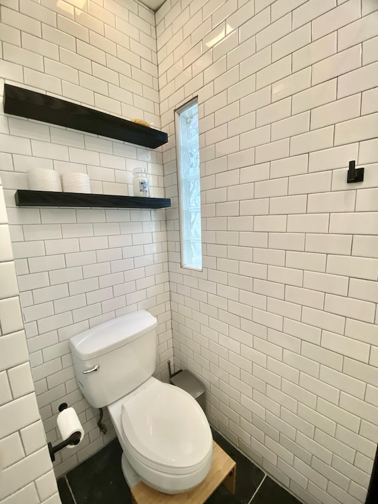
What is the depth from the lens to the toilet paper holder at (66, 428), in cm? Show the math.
Edges: (68, 406), (52, 462)
Real size across the view ≈ 18.2 cm
Apparent size = √((68 - 52)² + (462 - 406)²) = 58 px
Focal length ≈ 210 px
Depth = focal length · real size / apparent size = 210 · 18.2 / 58 = 65.9 cm
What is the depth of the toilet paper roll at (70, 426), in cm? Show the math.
Edges: (67, 407), (80, 442)
Real size across the view ≈ 12.1 cm
Apparent size = √((80 - 67)² + (442 - 407)²) = 37 px
Depth = focal length · real size / apparent size = 210 · 12.1 / 37 = 68.7 cm
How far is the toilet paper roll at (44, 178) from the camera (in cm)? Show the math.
Edges: (27, 179), (60, 179)
Real size across the view ≈ 15.7 cm
Apparent size = 60 - 27 = 33 px
Depth = focal length · real size / apparent size = 210 · 15.7 / 33 = 99.9 cm
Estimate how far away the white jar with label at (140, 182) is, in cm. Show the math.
Edges: (139, 167), (141, 197)
Real size across the view ≈ 19.1 cm
Apparent size = √((141 - 139)² + (197 - 167)²) = 30 px
Depth = focal length · real size / apparent size = 210 · 19.1 / 30 = 133.7 cm
